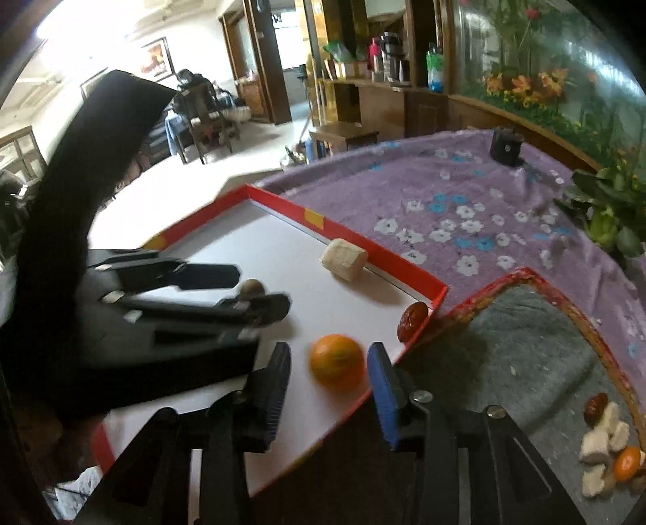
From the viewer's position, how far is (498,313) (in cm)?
15.9

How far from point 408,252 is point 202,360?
0.196 metres

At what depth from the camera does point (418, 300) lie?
0.174m

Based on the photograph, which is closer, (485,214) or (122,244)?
(485,214)

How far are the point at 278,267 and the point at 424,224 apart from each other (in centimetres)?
15.3

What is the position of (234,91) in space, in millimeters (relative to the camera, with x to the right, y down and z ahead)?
(-1607, -3442, 3154)

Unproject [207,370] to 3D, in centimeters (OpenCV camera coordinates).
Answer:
(-3.7, 2.6, 7.0)

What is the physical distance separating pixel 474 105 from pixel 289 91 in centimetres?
342.0

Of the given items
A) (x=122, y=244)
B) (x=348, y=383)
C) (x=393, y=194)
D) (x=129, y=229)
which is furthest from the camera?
(x=129, y=229)

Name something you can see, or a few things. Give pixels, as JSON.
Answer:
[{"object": "basket", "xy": [541, 282]}, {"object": "brown fruit", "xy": [252, 288]}, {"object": "small orange", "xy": [626, 465]}]

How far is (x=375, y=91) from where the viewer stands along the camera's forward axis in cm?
115.3

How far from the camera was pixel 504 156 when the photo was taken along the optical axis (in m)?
0.315

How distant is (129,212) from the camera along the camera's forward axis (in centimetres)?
211.9

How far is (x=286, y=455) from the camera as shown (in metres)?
0.116

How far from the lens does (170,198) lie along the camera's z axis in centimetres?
204.2

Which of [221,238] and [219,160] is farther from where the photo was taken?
[219,160]

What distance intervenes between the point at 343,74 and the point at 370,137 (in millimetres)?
734

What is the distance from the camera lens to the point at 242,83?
2.932 m
